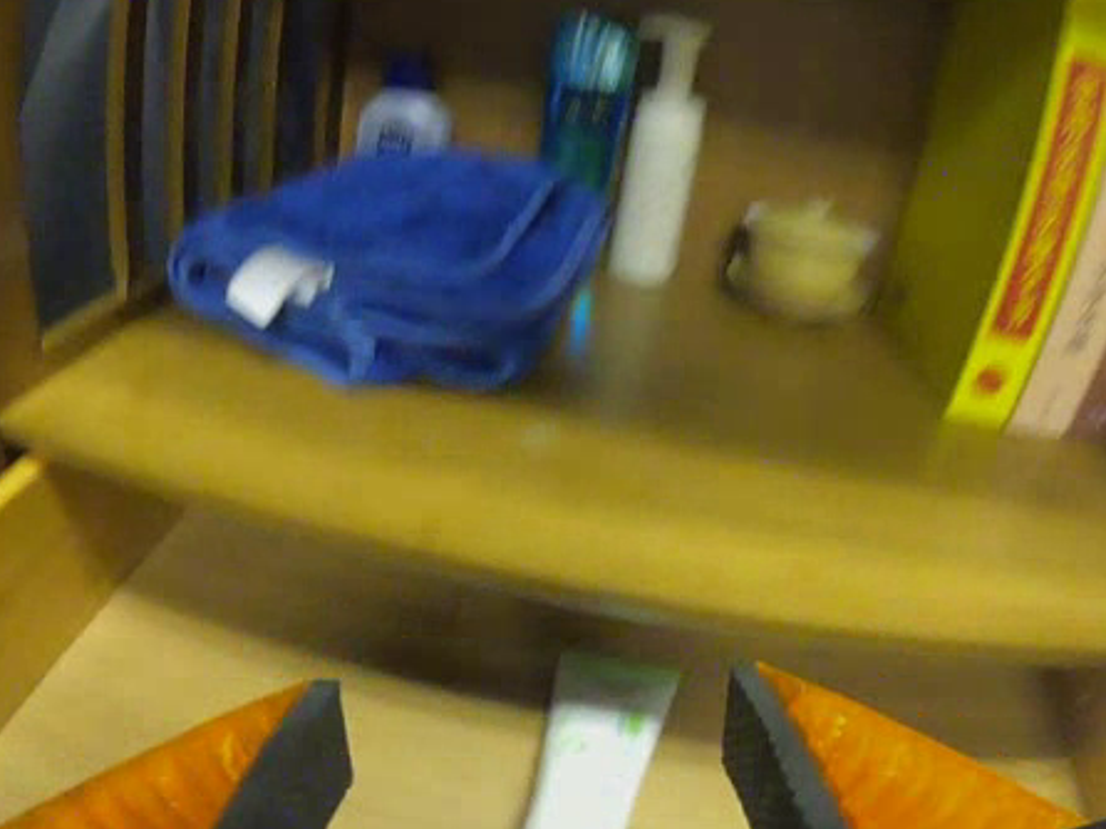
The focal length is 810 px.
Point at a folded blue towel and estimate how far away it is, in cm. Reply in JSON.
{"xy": [395, 264], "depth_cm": 35.2}
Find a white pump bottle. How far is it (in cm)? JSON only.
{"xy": [658, 155], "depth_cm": 48.2}
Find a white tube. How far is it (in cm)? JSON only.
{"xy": [593, 773], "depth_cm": 28.1}
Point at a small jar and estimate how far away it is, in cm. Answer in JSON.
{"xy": [802, 256], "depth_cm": 46.8}
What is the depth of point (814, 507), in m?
0.309
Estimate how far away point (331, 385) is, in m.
0.352
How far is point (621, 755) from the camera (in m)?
0.291
